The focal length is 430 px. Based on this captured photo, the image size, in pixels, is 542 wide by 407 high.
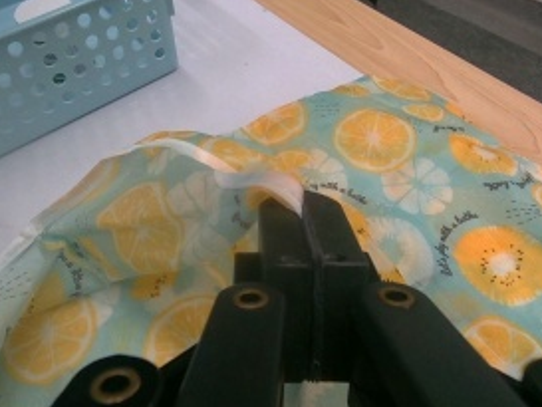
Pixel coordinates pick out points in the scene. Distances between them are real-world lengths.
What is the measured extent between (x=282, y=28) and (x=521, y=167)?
221 millimetres

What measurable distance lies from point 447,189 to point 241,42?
0.209 m

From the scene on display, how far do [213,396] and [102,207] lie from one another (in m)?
0.157

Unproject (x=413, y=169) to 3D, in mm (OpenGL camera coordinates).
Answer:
(90, 21, -275)

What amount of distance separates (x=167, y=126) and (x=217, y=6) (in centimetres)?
15.5

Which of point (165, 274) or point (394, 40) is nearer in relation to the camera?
point (165, 274)

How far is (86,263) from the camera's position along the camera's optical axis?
0.711ft

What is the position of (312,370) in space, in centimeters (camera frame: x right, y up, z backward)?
(0.8, -3.2, -8.4)

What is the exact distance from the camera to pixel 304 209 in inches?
4.55

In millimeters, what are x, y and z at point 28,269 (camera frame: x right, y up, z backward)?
(-115, -31, -201)

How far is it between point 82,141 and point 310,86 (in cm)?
17.3

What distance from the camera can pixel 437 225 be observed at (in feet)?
0.829

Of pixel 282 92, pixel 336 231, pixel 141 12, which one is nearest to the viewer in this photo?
pixel 336 231

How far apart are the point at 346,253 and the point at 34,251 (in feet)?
0.569

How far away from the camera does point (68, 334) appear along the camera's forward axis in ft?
0.721

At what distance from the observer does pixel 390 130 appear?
0.960 ft

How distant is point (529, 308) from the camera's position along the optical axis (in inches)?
8.79

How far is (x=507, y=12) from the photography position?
146.9 cm

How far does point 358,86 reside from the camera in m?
0.320

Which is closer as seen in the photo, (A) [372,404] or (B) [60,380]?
(A) [372,404]

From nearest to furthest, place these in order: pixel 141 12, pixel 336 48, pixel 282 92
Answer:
pixel 141 12, pixel 282 92, pixel 336 48

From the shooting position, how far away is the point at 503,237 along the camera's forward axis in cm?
24.6

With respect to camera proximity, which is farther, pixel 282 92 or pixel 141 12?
pixel 282 92
